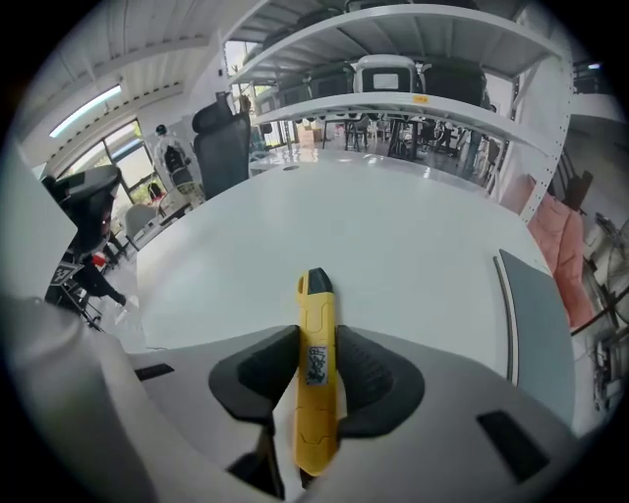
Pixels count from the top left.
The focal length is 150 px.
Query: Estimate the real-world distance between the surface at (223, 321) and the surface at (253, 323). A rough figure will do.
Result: Around 4 cm.
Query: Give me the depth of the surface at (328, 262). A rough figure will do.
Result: Around 20 cm.
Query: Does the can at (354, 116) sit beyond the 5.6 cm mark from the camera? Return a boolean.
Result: Not in view.
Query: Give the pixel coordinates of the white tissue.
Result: Not visible.
